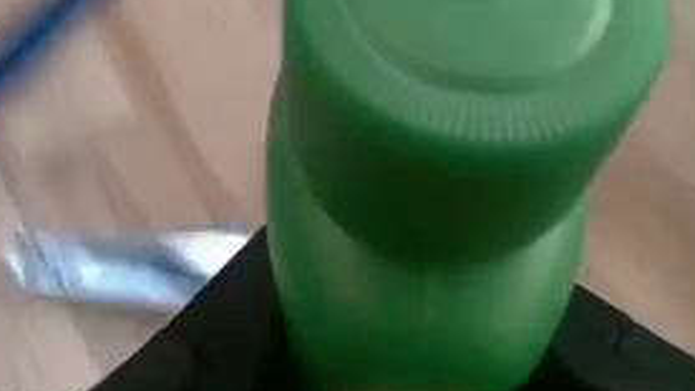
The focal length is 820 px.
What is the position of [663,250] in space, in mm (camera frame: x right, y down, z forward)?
(88, 15, 237)

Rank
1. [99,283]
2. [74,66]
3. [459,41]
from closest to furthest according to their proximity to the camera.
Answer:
[459,41] < [99,283] < [74,66]

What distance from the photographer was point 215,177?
238 mm

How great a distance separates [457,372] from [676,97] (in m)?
0.221

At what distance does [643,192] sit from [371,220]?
0.685ft

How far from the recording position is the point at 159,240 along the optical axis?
0.229 meters

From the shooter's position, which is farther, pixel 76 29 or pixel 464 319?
pixel 76 29

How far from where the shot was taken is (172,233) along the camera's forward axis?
23.0cm

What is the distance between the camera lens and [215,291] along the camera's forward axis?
0.083m

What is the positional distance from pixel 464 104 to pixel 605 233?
206mm

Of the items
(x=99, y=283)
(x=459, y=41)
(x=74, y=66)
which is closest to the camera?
(x=459, y=41)

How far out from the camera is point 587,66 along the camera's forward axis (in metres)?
0.045

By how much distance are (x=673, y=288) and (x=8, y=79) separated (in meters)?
0.205

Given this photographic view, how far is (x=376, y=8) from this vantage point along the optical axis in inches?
1.79

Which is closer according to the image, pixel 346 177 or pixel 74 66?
pixel 346 177

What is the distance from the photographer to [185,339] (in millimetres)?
73

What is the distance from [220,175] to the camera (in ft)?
0.783

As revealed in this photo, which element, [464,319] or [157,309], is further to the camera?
[157,309]

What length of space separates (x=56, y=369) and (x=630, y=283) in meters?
0.155

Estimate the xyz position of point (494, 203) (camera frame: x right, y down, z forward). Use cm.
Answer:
(0.9, 0.0, 4.9)

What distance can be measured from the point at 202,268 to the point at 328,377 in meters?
0.158

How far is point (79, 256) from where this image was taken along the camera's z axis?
222 millimetres

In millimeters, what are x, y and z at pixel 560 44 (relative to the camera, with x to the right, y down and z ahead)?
(12, -8, 45)
